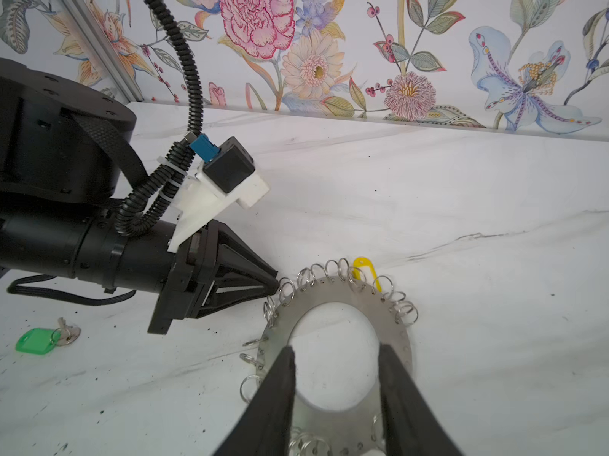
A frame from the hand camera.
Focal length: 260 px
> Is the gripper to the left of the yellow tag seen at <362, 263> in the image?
yep
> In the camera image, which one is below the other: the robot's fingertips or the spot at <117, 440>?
the spot at <117, 440>
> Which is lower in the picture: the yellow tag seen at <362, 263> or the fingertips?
the fingertips
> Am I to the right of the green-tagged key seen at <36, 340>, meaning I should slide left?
yep
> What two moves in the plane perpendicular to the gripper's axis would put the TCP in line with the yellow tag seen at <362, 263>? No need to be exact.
3 cm right / 9 cm down
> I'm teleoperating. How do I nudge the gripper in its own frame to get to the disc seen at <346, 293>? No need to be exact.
2 cm right / 10 cm down / 15 cm forward
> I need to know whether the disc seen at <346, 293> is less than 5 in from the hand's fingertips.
nope
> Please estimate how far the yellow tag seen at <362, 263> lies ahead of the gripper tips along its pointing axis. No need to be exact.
18 cm
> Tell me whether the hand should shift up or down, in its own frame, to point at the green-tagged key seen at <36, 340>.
down
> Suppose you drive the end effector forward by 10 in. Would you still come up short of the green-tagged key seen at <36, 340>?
nope
